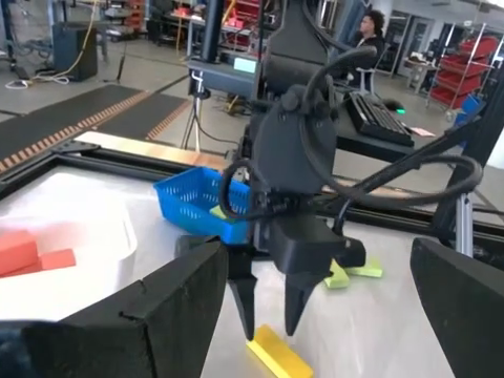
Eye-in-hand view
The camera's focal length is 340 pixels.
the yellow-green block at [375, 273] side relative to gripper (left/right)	right
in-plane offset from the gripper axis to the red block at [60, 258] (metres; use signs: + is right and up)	-0.265, -0.141
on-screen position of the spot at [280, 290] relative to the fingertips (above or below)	below
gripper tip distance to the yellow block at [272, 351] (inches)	11.0
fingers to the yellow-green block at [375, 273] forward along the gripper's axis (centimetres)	33.8
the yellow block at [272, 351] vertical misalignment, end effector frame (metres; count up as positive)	-0.216
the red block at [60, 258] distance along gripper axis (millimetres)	226
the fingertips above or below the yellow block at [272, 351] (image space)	above
